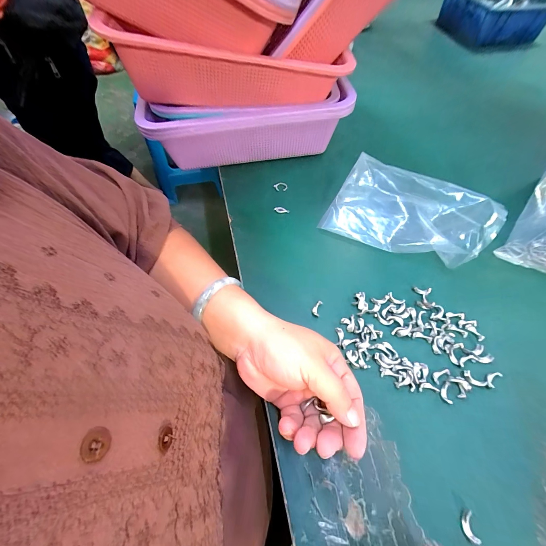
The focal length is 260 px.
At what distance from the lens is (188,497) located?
15.7cm

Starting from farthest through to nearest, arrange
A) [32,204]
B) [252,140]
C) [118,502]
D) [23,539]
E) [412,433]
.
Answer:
[252,140]
[412,433]
[32,204]
[118,502]
[23,539]

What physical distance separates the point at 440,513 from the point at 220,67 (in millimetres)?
462

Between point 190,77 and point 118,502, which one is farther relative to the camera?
point 190,77

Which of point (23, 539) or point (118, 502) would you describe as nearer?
point (23, 539)

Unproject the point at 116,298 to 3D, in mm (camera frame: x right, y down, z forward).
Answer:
(-100, 17, 165)

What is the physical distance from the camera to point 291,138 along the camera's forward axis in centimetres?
39.1

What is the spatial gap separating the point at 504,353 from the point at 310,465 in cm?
22.0

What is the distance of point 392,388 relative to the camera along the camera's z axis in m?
0.25

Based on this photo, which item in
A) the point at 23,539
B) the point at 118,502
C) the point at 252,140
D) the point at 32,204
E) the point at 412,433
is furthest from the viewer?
the point at 252,140

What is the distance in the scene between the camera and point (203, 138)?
34.5 cm

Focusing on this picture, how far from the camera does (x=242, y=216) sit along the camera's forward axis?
14.53 inches

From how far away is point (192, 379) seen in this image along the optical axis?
0.18m

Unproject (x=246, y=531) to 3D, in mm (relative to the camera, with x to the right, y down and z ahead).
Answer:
(-25, 246, 245)

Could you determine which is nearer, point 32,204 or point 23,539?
point 23,539

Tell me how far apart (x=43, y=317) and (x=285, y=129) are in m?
0.35

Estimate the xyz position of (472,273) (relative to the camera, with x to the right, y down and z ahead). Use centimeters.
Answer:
(23.8, 0.1, 30.9)

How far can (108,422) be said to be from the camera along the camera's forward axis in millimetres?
136

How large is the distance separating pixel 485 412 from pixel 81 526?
0.983ft

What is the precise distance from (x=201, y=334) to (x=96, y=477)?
0.10m

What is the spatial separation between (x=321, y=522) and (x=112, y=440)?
0.17 metres

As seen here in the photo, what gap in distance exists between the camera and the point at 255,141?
357mm

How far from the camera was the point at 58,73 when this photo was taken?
23.45 inches
